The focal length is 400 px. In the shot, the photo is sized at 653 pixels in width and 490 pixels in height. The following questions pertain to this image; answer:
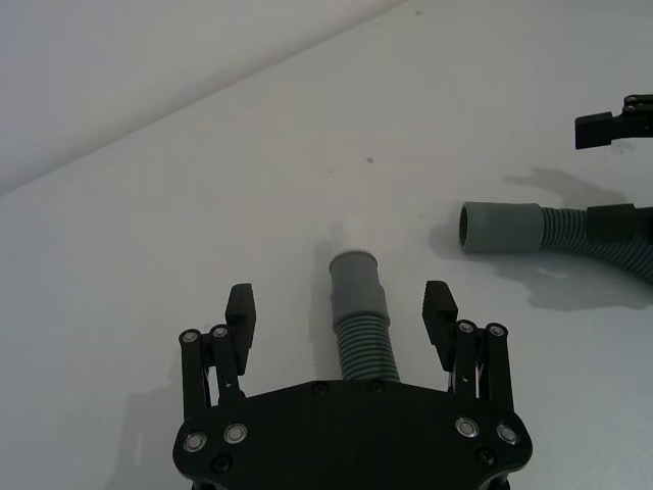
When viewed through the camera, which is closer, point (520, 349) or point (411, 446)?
point (411, 446)

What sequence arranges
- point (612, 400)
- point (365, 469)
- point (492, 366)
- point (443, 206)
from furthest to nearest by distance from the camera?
point (443, 206)
point (612, 400)
point (492, 366)
point (365, 469)

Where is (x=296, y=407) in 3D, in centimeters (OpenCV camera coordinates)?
(-0.8, 4.2, 10.6)

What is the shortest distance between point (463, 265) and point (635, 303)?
91 mm

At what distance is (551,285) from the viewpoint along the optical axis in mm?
218

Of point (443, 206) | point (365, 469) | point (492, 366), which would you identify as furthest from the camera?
point (443, 206)

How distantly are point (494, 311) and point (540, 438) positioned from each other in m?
0.062

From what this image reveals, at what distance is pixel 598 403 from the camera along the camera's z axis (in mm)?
176

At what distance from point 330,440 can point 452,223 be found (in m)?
0.183

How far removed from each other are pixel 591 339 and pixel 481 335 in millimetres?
97

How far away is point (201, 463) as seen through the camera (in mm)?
93

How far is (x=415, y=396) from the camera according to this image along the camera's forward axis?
0.109 m

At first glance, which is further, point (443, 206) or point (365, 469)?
point (443, 206)

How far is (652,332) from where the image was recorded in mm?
202

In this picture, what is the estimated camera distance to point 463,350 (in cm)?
13.2

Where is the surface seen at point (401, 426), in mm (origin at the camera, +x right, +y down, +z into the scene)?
(19, 45, 101)

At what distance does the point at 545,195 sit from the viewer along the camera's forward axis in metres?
0.266

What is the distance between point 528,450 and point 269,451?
0.203 feet

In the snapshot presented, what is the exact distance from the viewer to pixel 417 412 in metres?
0.104

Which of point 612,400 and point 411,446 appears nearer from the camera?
point 411,446

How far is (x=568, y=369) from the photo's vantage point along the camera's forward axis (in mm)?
186

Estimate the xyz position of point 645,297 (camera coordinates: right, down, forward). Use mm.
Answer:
(174, 28, 216)

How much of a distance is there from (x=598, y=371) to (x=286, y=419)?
161 mm
